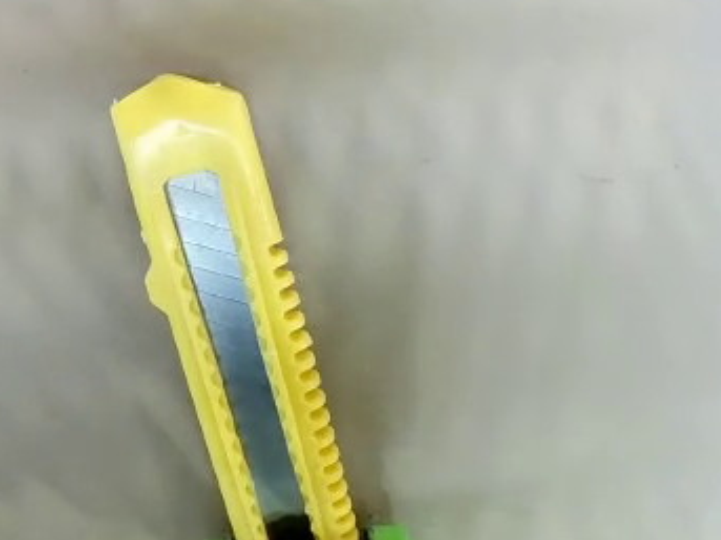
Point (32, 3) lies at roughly 11.7 centimeters from the camera.
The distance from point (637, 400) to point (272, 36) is 10.3 centimeters.
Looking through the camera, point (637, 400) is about 15.3 centimeters away.
